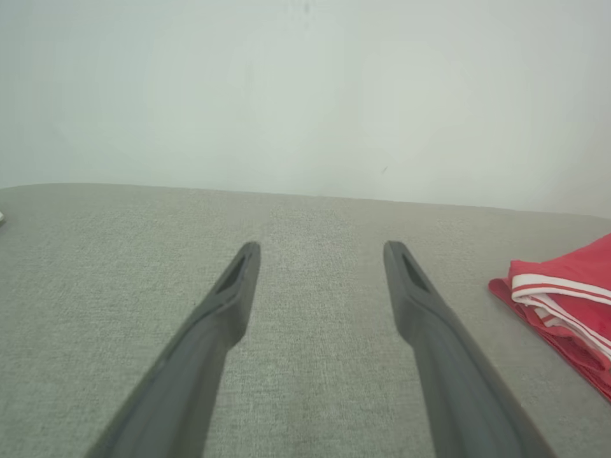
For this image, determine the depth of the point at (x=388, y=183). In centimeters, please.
Maybe 61.3 cm.
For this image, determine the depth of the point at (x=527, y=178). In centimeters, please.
Maybe 63.8 cm.
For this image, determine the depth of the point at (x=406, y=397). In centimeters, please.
Maybe 17.7 cm.
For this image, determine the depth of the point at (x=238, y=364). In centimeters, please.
Maybe 18.5 cm.
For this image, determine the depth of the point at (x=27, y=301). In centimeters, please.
Maybe 21.1 cm.
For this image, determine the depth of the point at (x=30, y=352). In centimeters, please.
Maybe 17.8 cm.
